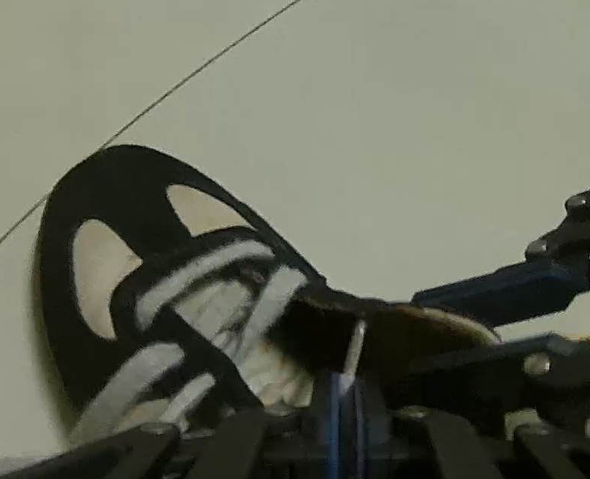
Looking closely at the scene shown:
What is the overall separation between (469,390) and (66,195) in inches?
6.26

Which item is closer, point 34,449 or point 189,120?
point 34,449

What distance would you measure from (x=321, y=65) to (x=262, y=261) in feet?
0.61

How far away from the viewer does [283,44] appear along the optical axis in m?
0.34

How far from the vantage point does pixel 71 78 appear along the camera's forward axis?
0.28m

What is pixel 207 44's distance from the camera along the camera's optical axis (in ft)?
1.04

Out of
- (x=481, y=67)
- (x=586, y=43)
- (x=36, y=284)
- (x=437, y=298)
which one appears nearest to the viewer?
(x=437, y=298)

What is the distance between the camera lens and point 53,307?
0.18 metres

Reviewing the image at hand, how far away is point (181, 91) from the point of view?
29.4 cm

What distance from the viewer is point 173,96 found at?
29.1 centimetres

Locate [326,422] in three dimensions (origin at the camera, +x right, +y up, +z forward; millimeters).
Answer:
(6, -36, 108)

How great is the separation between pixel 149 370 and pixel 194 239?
0.05 meters

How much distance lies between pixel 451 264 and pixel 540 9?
34.0 centimetres

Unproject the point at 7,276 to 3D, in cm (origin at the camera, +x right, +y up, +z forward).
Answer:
(-12.3, -1.5, 21.9)

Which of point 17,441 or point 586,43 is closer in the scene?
point 17,441

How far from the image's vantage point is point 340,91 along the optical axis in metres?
0.33

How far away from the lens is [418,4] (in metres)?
0.41

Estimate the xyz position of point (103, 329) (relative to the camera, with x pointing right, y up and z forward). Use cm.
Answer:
(-6.2, -2.8, 17.3)

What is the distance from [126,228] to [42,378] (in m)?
0.07

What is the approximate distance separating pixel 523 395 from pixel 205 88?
0.769ft

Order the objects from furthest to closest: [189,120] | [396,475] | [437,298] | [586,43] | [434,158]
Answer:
[586,43], [434,158], [189,120], [437,298], [396,475]

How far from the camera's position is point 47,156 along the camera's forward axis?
0.25 metres

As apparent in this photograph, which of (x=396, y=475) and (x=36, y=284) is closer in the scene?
(x=396, y=475)
